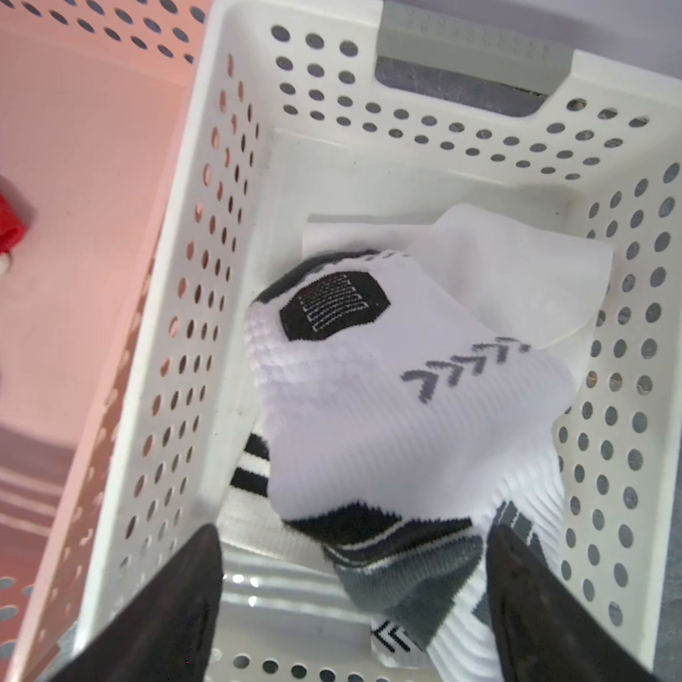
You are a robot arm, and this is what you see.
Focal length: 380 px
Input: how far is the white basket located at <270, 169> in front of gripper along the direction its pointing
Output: Approx. 17.6 cm.
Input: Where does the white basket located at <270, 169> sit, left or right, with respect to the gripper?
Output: Left.
